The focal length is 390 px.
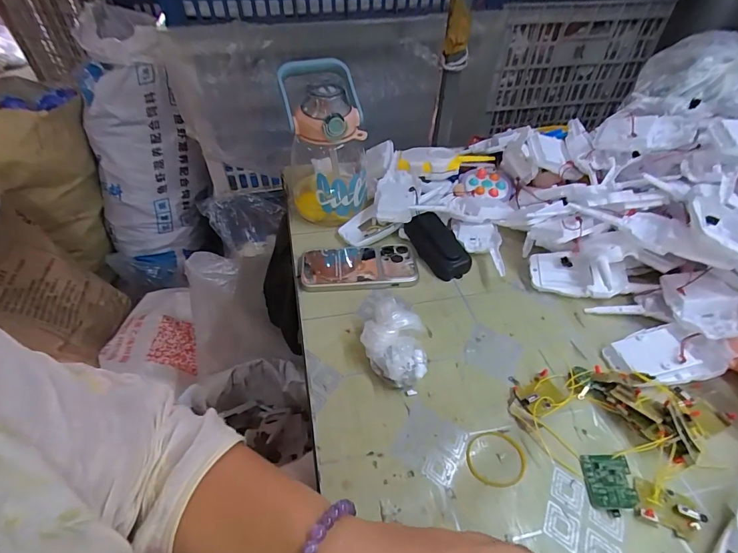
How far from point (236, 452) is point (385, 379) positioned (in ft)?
0.504

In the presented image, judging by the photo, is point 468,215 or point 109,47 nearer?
point 468,215

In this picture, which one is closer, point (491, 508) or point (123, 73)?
point (491, 508)

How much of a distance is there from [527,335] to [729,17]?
1232mm

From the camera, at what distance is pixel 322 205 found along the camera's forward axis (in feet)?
1.808

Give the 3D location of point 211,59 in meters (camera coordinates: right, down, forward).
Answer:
(-0.349, -0.481, 0.863)

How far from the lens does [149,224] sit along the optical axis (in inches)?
52.19

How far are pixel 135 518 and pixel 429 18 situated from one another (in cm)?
103.2

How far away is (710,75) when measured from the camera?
59.5 centimetres

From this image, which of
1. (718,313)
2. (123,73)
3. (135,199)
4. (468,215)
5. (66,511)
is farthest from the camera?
(135,199)

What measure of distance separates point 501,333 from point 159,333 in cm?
89.1

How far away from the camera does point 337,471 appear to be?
334 mm

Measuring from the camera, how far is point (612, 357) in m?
0.416

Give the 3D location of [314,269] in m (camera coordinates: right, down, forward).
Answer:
(-0.095, -0.012, 0.691)

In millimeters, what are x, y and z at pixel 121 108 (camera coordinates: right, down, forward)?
(-714, -486, 1122)

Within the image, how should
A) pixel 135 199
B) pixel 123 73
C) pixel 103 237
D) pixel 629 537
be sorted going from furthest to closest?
pixel 103 237, pixel 135 199, pixel 123 73, pixel 629 537

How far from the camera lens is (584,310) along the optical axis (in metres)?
0.470

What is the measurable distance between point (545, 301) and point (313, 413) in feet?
1.002

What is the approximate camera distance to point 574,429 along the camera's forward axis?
1.198ft

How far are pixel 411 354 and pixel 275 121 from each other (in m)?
0.732

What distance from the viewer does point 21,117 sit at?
1.085m

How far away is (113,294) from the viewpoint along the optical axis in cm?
117.9

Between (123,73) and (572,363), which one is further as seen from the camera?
(123,73)
